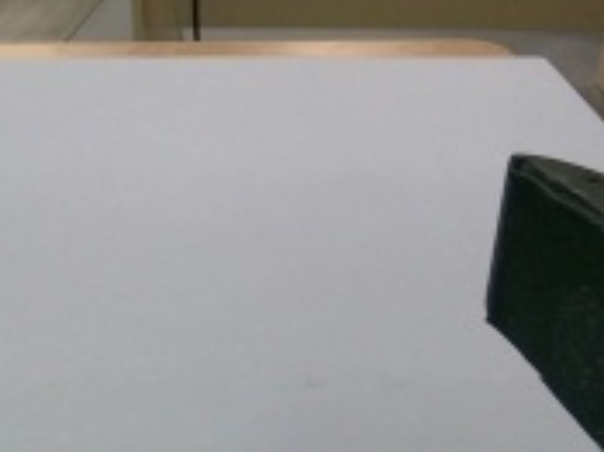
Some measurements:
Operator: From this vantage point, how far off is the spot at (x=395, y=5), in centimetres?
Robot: Looks like 150.8 cm.
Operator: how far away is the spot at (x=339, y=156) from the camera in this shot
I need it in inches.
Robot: Its depth is about 11.5 in.
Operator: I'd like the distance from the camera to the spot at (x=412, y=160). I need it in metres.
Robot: Its depth is about 0.292 m.
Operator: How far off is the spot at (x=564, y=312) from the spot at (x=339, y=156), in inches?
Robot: I get 7.8 in.
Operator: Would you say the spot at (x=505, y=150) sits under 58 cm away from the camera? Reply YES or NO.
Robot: YES.
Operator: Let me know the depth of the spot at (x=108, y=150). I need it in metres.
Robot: I'd estimate 0.293 m.
